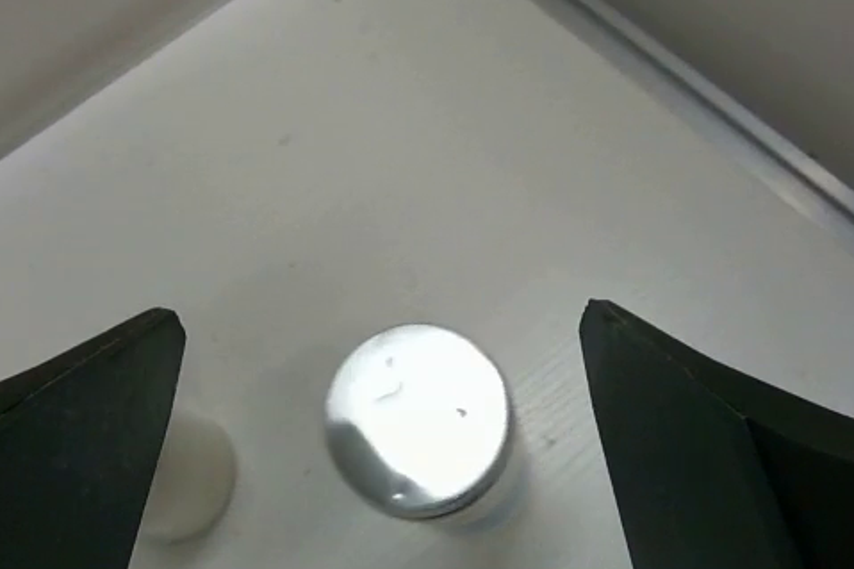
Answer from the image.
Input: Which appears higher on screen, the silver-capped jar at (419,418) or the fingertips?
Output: the fingertips
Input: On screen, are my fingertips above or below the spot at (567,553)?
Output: above
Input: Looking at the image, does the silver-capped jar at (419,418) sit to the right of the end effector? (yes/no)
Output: yes
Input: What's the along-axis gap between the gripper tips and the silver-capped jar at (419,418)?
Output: around 0.012 m
